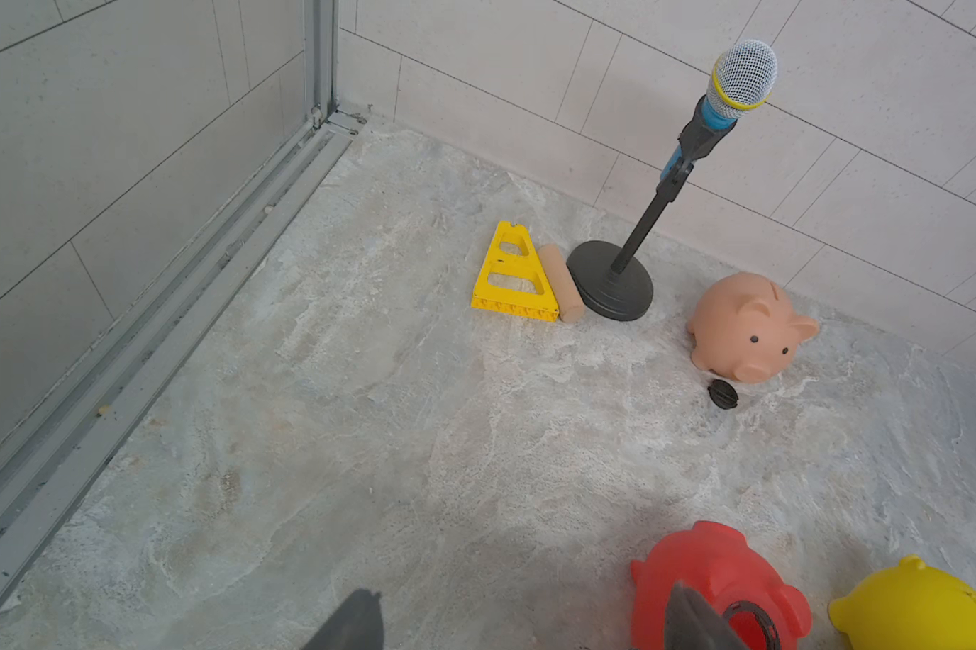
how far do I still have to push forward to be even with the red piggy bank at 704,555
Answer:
159 millimetres.
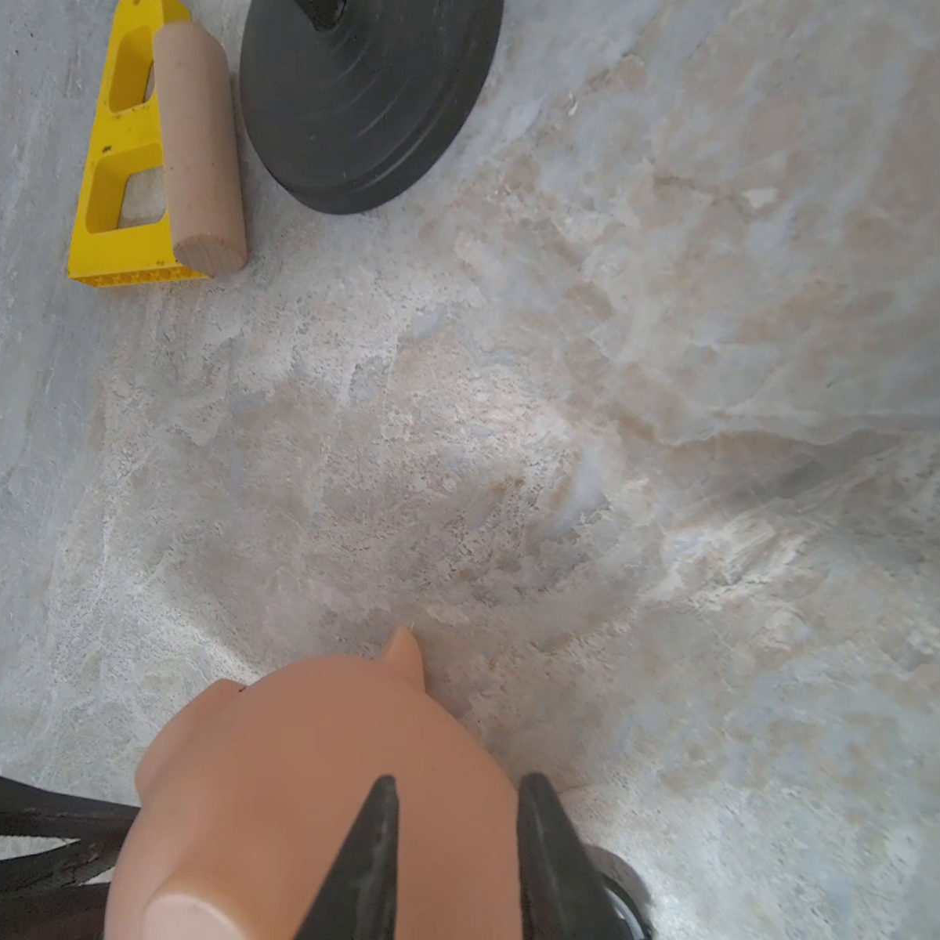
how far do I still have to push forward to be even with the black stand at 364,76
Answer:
177 millimetres.
